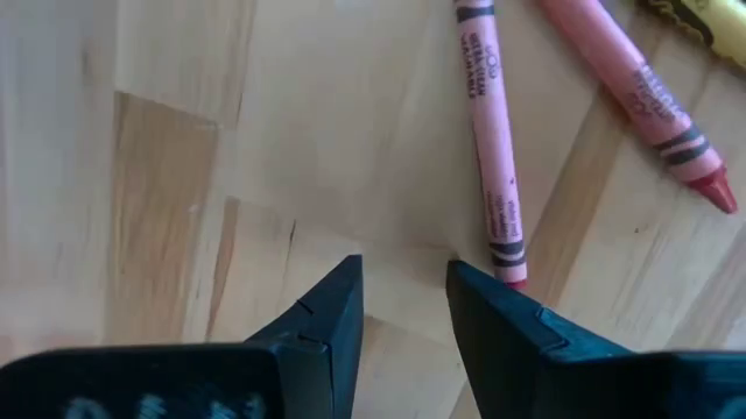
Prompt: How far do I need to slide sideways to line up with the pink-red crayon at (490, 151)?
Response: right by 16 mm

Prompt: In the gripper's own coordinates, how far up or down is the pink-red crayon at (490, 151) from its approach axis?
Response: up by 37 mm

Prompt: How far off is the pink-red crayon at (490, 151) from whoever took this picture?
Response: 91 mm

